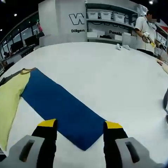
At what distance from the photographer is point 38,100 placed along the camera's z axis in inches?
7.75

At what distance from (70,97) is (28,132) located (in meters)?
0.162

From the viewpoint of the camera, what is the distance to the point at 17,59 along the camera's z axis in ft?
4.992

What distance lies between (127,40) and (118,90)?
1891mm

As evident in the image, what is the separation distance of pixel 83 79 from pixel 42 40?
2.568m

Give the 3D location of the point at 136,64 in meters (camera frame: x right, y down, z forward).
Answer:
(0.348, -0.129, 0.387)

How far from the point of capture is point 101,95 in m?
0.213

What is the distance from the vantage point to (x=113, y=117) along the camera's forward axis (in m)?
0.160

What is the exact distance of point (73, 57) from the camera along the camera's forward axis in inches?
17.35

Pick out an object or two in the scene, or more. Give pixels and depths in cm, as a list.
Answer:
- blue template (62, 108): 18.1 cm

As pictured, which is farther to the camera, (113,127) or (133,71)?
(133,71)

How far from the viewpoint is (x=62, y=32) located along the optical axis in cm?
212.1

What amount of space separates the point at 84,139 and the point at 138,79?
1.069 ft

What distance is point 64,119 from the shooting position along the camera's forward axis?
0.157 m

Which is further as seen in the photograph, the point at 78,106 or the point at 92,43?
the point at 92,43

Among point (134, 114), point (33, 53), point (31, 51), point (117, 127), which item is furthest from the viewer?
point (31, 51)

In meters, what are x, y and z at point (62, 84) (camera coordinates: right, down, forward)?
(-0.075, 0.002, 0.254)

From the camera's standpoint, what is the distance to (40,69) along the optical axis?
0.355 metres
